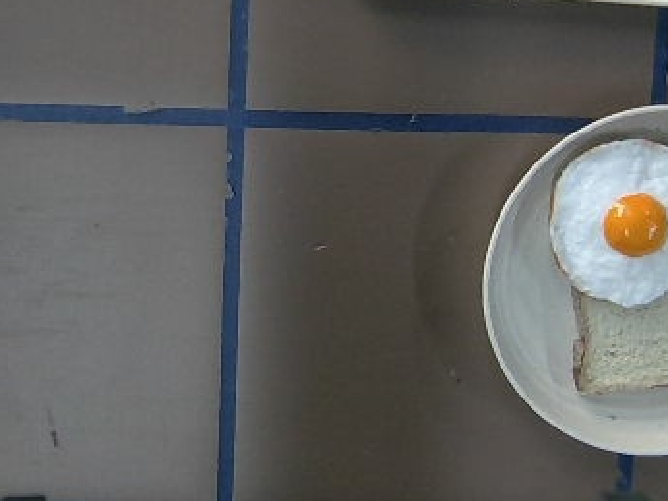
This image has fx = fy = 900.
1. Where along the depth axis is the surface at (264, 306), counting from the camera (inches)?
20.8 in
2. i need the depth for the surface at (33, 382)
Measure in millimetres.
523 mm
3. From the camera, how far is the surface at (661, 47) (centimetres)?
52.6 cm
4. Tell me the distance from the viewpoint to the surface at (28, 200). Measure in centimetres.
50.3 cm
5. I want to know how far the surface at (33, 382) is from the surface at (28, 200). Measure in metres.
0.109 m
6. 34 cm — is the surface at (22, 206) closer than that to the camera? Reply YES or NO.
NO
